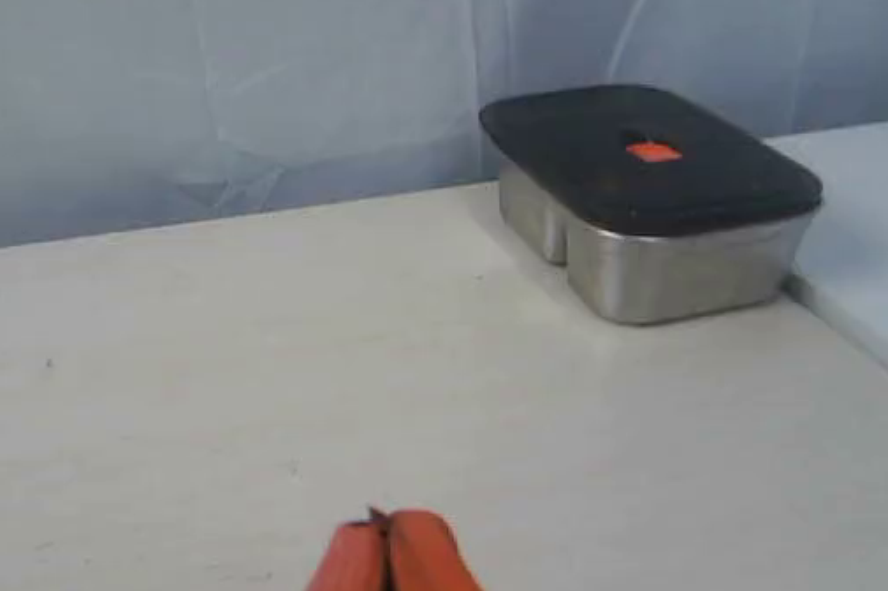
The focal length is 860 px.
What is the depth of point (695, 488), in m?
0.39
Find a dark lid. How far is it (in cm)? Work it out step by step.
Position in the image: (642, 162)
Opposite edges: (510, 160), (788, 160)
Size in pixels = 788 - 510 = 278 px
Real size ~ 17.0 cm
Distance = focal length * real size / size in pixels = 860 * 17.0 / 278 = 52.6 cm
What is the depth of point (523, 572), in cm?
35.3
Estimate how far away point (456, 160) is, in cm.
75.8
